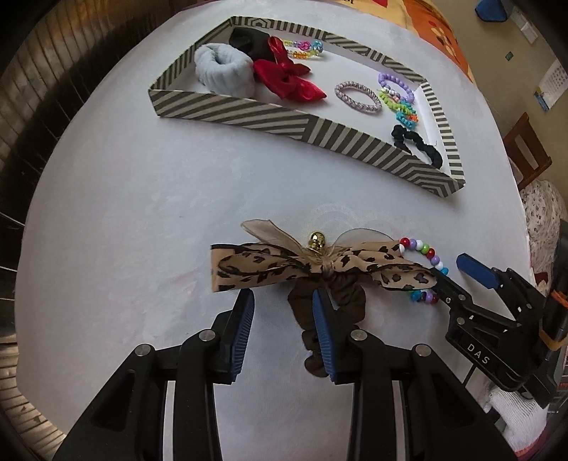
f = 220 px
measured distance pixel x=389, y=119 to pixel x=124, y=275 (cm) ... 32.0
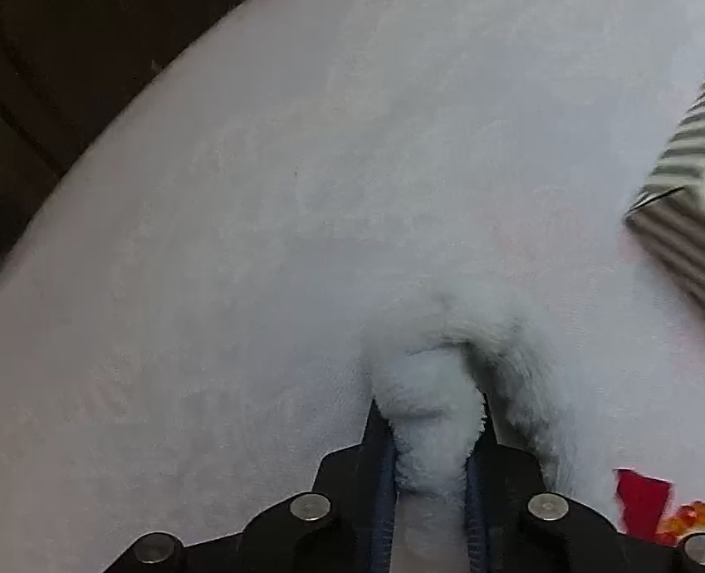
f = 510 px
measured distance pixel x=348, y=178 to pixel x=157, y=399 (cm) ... 8.4
